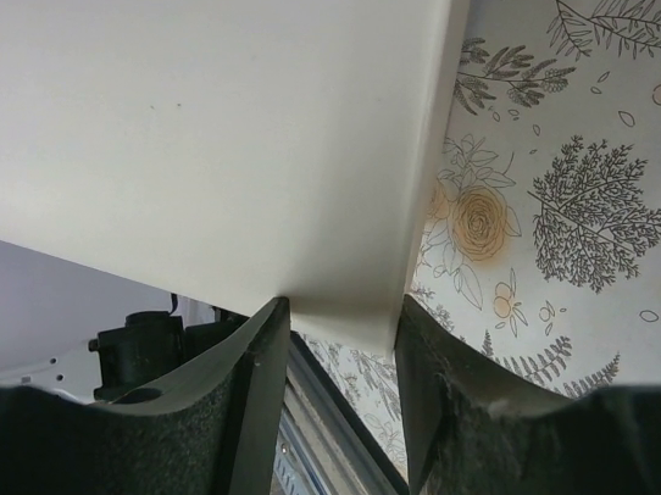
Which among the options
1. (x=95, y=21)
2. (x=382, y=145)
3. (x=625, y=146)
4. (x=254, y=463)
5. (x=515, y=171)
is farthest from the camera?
(x=515, y=171)

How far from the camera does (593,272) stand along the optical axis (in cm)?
19.2

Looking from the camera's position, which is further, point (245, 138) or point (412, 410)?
point (245, 138)

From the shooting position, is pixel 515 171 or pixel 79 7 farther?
pixel 515 171

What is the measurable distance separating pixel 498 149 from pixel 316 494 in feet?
1.136

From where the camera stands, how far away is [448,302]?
26.8cm

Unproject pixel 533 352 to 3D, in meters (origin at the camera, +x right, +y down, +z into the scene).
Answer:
(0.095, 0.049, 0.219)

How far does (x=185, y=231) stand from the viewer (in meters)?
0.151

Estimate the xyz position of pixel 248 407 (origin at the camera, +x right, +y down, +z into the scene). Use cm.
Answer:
(-1.4, 2.8, 8.3)

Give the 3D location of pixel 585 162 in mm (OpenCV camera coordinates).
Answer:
(105, -35, 192)

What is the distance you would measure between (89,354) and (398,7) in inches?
18.32

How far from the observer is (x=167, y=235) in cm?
15.6

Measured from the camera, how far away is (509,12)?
0.720 ft

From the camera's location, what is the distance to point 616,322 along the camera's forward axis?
0.606ft

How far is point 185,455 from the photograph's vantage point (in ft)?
0.178

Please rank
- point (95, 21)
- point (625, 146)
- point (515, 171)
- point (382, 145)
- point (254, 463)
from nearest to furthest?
point (254, 463) < point (382, 145) < point (95, 21) < point (625, 146) < point (515, 171)

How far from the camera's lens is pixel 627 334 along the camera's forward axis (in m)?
0.181

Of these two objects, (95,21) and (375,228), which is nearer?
(375,228)

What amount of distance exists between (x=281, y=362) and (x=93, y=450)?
8.6cm

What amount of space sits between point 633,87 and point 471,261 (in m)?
0.110

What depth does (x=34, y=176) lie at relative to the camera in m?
0.177

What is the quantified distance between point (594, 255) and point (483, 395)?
14.9 cm

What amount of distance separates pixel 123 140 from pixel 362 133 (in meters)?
0.081
